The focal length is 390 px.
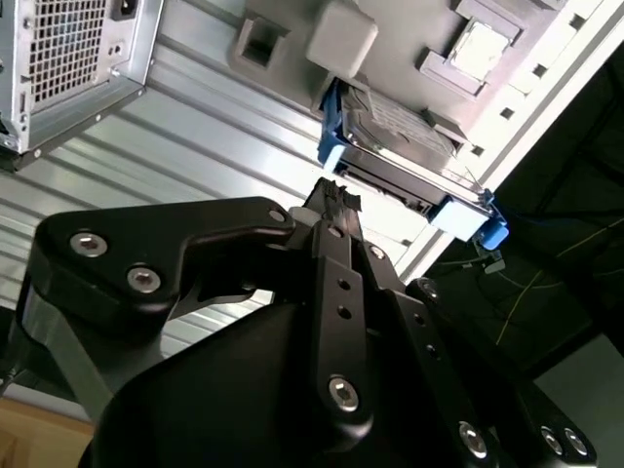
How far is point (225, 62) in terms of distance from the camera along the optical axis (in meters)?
0.328

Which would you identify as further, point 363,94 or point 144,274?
point 363,94

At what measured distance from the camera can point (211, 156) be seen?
0.376 metres

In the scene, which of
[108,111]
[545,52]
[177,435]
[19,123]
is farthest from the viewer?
[545,52]

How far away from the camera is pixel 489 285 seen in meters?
1.450

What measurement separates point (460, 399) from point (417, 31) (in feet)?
0.984

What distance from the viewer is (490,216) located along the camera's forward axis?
0.221 metres

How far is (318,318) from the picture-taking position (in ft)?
0.258

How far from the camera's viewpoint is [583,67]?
316 millimetres

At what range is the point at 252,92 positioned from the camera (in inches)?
13.40

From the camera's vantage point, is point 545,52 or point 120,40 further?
point 545,52

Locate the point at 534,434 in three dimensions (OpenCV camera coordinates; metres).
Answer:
(0.047, 0.043, 0.081)

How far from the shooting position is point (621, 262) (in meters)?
1.349

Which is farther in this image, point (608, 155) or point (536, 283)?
point (536, 283)

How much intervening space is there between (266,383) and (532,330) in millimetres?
1751

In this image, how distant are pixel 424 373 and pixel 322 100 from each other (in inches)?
10.16

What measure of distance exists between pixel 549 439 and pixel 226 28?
33.5cm

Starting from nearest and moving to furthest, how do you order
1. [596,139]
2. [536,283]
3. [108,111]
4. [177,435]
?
[177,435]
[108,111]
[596,139]
[536,283]

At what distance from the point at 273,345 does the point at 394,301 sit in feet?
0.122

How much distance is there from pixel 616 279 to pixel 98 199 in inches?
66.00

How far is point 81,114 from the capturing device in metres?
0.253

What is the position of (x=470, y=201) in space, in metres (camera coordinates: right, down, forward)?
(0.091, -0.018, 0.218)

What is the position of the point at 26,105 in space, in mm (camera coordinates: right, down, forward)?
(-141, -63, 190)
